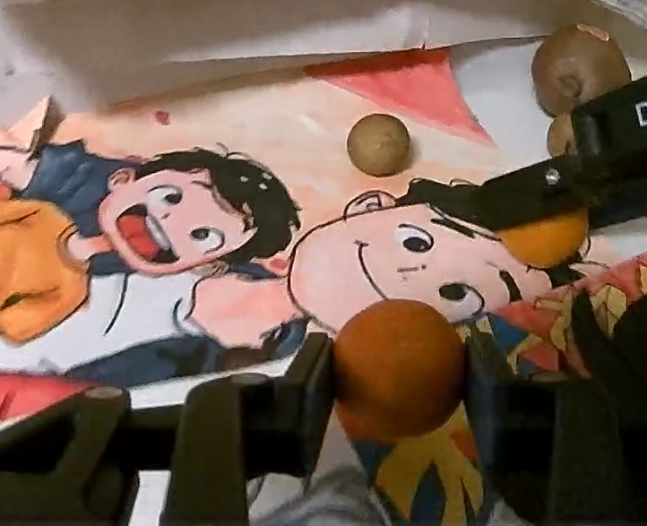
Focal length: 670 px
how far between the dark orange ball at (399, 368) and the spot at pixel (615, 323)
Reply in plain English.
Straight-line distance, the dark orange ball at (399, 368) to the spot at pixel (615, 323): 12.3 centimeters.
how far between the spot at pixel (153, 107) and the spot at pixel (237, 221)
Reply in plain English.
Straight-line distance, the spot at pixel (153, 107) to the spot at pixel (237, 221): 7.9 centimeters.
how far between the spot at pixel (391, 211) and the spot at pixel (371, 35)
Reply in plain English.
Straight-line distance, the spot at pixel (391, 211) to the spot at pixel (371, 35): 8.9 centimeters.
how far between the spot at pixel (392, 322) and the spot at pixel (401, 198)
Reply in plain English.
Straight-line distance, the spot at pixel (392, 322) to the spot at pixel (401, 198): 14.0 centimeters.
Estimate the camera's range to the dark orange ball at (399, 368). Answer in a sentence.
In camera coordinates, the dark orange ball at (399, 368) has a depth of 13.8 centimeters.
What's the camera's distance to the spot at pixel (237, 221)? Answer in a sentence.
The spot at pixel (237, 221) lies at roughly 26.1 centimeters from the camera.
